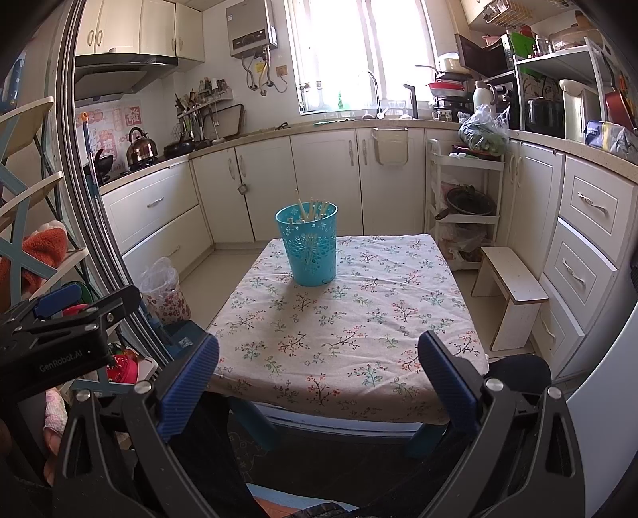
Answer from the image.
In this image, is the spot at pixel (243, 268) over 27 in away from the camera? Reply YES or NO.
YES
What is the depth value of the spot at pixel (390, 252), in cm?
63.3 cm
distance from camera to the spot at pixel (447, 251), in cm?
114.4 cm
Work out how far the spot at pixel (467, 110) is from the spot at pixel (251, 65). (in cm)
162.8 cm
